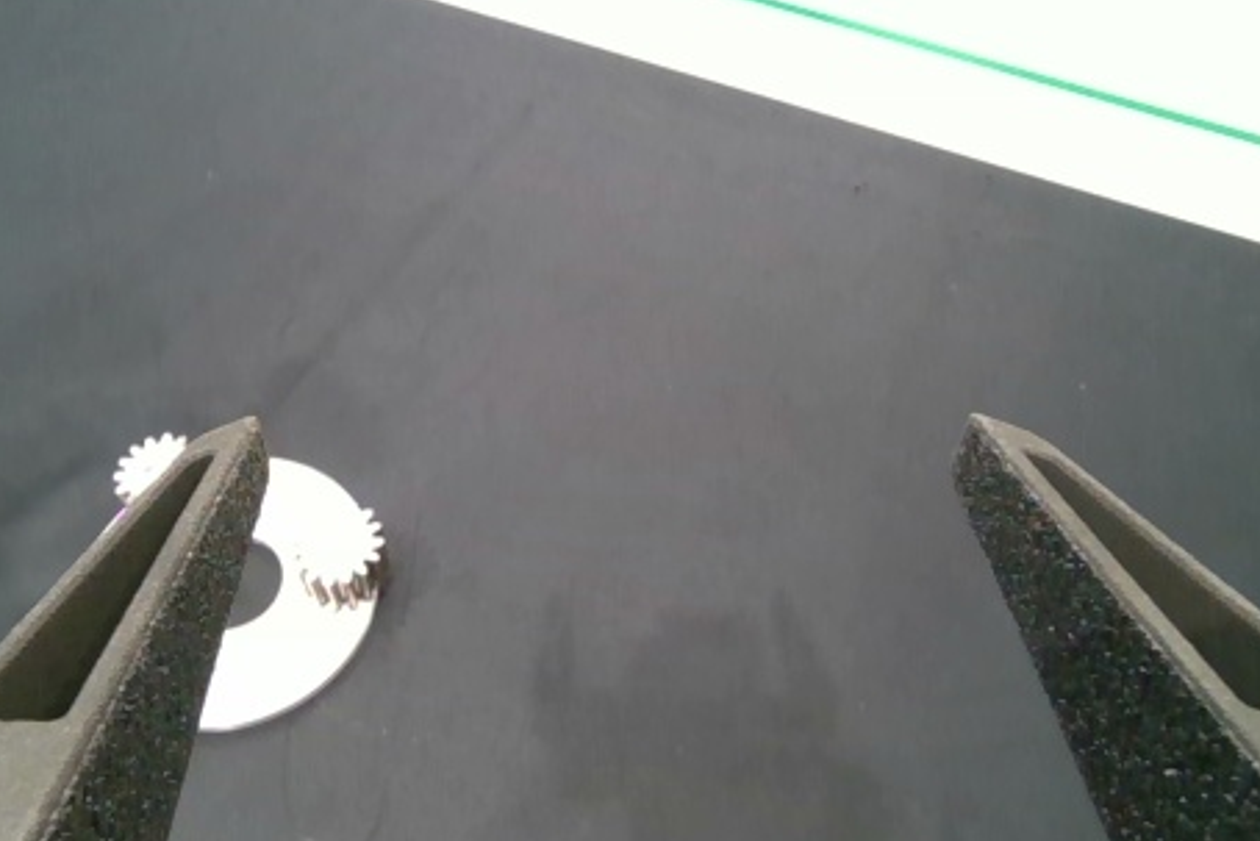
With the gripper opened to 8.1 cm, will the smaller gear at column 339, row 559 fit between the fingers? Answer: Yep
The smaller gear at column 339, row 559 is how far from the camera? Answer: Roughly 40.6 cm.
